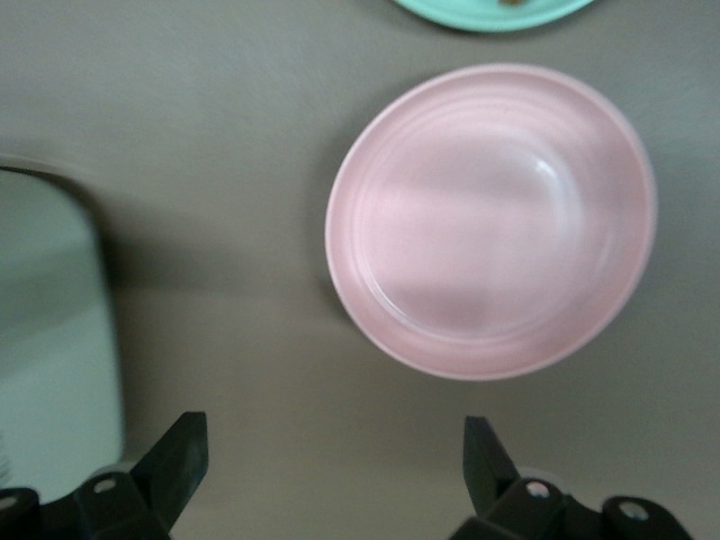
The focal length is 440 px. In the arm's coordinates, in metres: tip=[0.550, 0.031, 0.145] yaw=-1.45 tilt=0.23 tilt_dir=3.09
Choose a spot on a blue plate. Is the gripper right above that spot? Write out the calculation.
Blue plate: pixel (498, 17)
Going straight down, the gripper lands at: (355, 305)
Gap right in the image ≈ 0.083 m
Gap up in the image ≈ 0.169 m
Image right, in the arm's axes = (cos(yaw), sin(yaw)) = (cos(-1.45), sin(-1.45)) = (0.121, -0.993)
Image up, in the arm's axes = (-sin(yaw), cos(yaw)) = (0.993, 0.121)
Move = gap right × image right + gap up × image up = 0.083 × (0.121, -0.993) + 0.169 × (0.993, 0.121) = (0.178, -0.062) m
Target = tip + move = (0.550, 0.031) + (0.178, -0.062) = (0.728, -0.031) m
Length of the move = √(0.178² + (-0.062)²) = 0.188 m
Lined up (within 0.02 m)? 0.188 ≥ 0.02, so no
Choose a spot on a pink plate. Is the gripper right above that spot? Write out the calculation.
Pink plate: pixel (493, 207)
Going straight down, the gripper lands at: (355, 305)
Gap right in the image ≈ 0.090 m
Gap up in the image ≈ 0.062 m
Image right, in the arm's axes = (cos(yaw), sin(yaw)) = (cos(-1.45), sin(-1.45)) = (0.121, -0.993)
Image up, in the arm's axes = (-sin(yaw), cos(yaw)) = (0.993, 0.121)
Move = gap right × image right + gap up × image up = 0.090 × (0.121, -0.993) + 0.062 × (0.993, 0.121) = (0.072, -0.082) m
Target = tip + move = (0.550, 0.031) + (0.072, -0.082) = (0.622, -0.051) m
Length of the move = √(0.072² + (-0.082)²) = 0.109 m
Lined up (within 0.02 m)? 0.109 ≥ 0.02, so no
